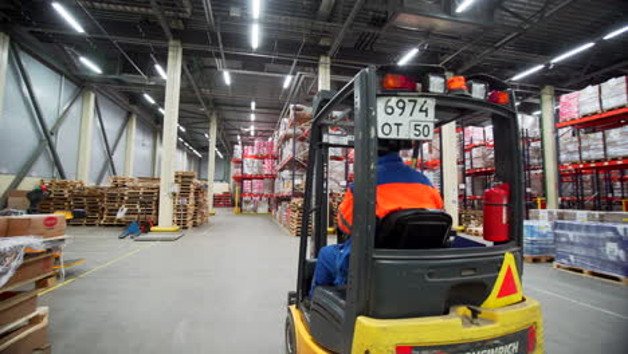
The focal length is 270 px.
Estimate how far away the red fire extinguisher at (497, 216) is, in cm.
169.8
